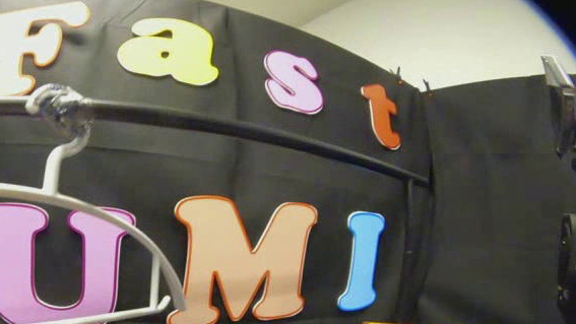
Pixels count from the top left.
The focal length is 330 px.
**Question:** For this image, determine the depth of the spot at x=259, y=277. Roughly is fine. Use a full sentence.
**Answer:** The range from the camera to the spot at x=259, y=277 is 51 centimetres.

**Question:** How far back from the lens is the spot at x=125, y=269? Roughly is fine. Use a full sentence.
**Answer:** The spot at x=125, y=269 lies at roughly 39 centimetres from the camera.

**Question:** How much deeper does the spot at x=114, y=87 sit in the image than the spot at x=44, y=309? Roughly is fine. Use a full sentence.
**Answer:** The front-to-back separation from the spot at x=44, y=309 back to the spot at x=114, y=87 is 15 centimetres.

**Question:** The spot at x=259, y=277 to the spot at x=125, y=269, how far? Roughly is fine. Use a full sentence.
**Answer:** The segment joining the spot at x=259, y=277 and the spot at x=125, y=269 has a length of 23 centimetres.

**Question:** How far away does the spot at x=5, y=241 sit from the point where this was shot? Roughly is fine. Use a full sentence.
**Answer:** Seen from the camera, the spot at x=5, y=241 lies at a depth of 30 centimetres.

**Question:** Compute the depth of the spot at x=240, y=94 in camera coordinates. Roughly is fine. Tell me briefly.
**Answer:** The depth at the spot at x=240, y=94 is 57 centimetres.

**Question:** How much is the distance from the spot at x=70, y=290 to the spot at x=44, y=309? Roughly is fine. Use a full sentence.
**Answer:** The vector from the spot at x=70, y=290 to the spot at x=44, y=309 has a length of 5 centimetres.

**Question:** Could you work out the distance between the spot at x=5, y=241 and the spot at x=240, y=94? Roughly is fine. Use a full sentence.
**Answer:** The spot at x=5, y=241 and the spot at x=240, y=94 are 47 centimetres apart.

